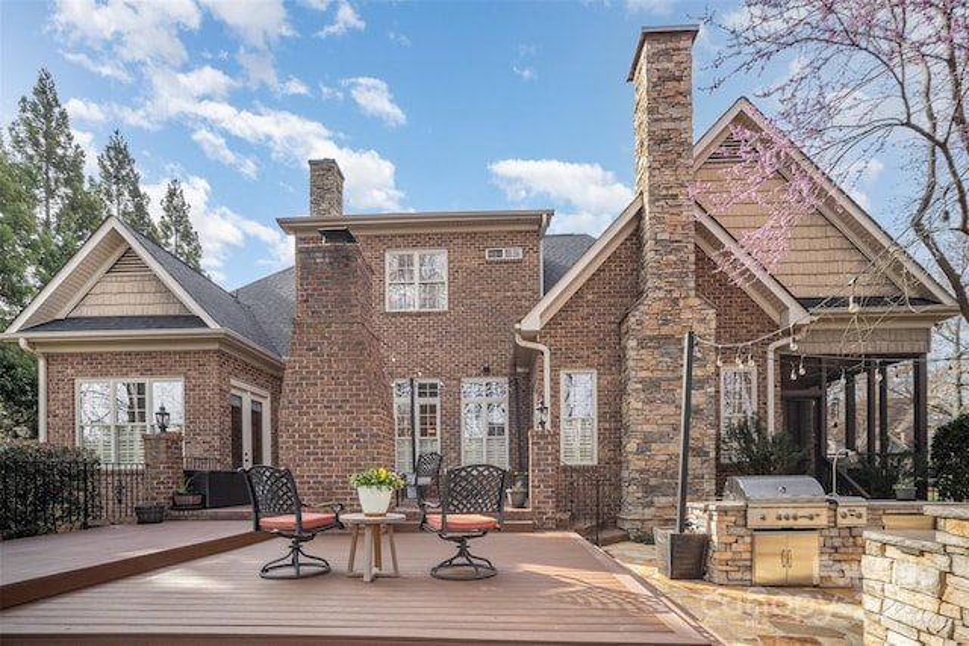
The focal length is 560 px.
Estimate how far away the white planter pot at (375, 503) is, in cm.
501.2
